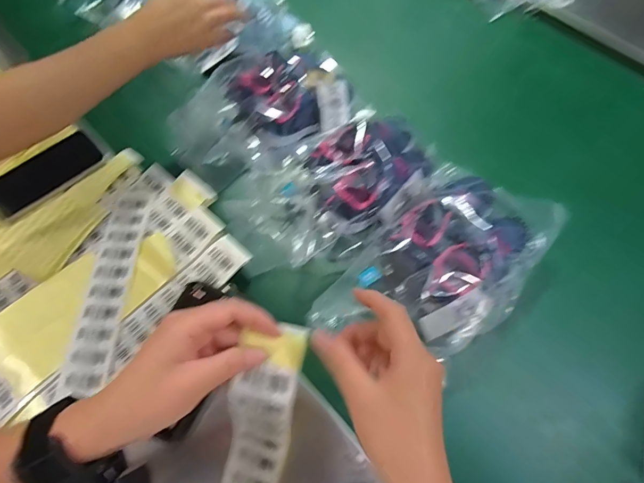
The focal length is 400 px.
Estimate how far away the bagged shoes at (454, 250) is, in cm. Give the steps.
Edges: (308, 323), (568, 213)
Physical span ≈ 35.1 cm
Apparent span = √((568 − 308)² + (323 − 213)²) = 282 px
Distance = focal length × physical span / apparent span = 400 × 35.1 / 282 = 49.8 cm
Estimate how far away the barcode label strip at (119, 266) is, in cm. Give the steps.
Edges: (153, 166), (80, 398)
Physical span ≈ 30.9 cm
Apparent span = √((153 − 80)² + (398 − 166)²) = 243 px
Distance = focal length × physical span / apparent span = 400 × 30.9 / 243 = 50.9 cm
